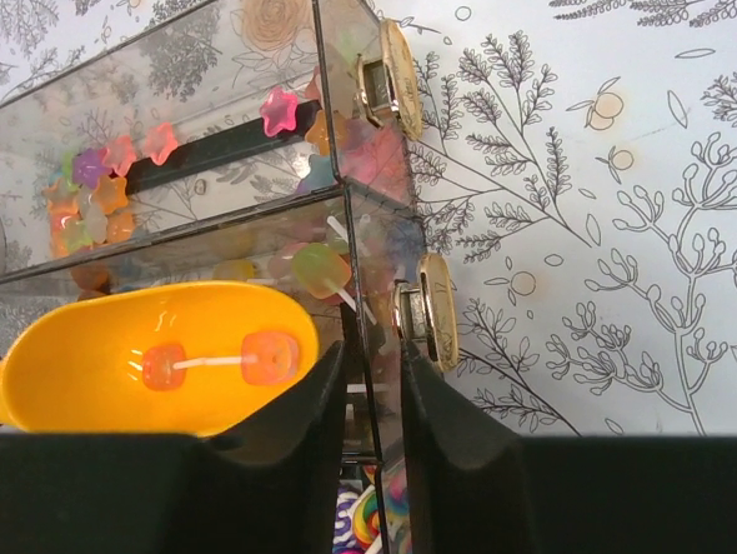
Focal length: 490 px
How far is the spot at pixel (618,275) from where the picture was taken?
16.9 centimeters
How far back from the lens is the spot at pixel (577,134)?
17.7 centimeters
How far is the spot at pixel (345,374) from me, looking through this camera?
11.9 centimeters
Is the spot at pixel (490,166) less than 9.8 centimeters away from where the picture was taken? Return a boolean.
false
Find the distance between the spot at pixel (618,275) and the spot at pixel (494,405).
6.6 centimeters
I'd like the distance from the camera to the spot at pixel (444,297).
16.4 centimeters
